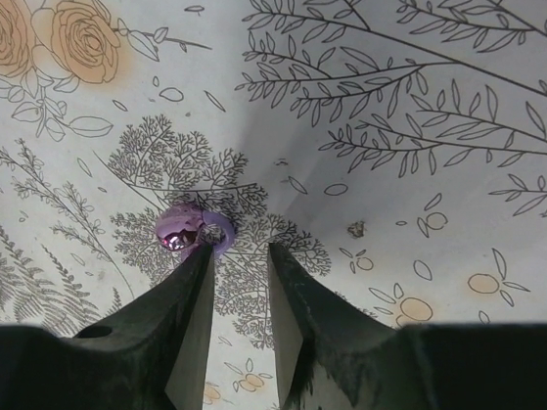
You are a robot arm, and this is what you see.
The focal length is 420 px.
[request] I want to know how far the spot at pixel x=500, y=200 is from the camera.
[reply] 11.8 cm
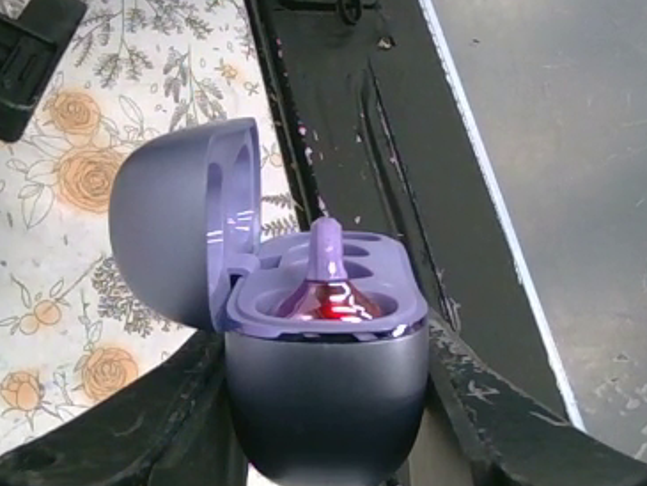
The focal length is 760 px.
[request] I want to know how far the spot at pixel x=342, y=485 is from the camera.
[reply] 10.1 cm
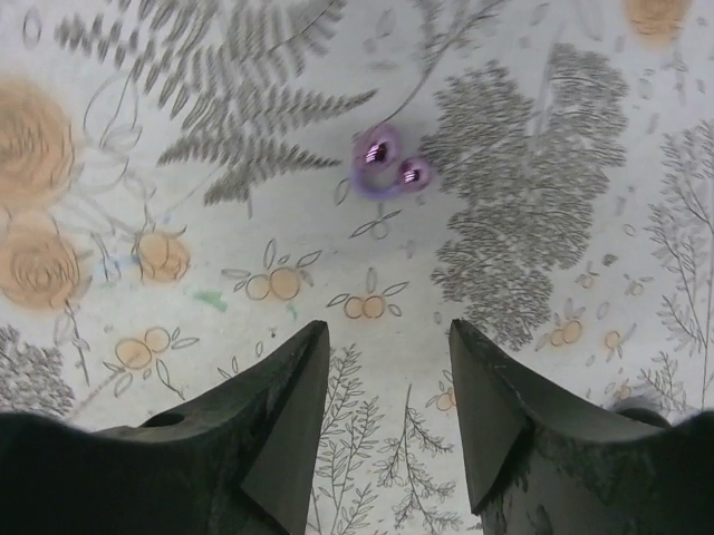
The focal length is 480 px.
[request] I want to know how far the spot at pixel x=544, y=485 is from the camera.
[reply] 5.5 cm
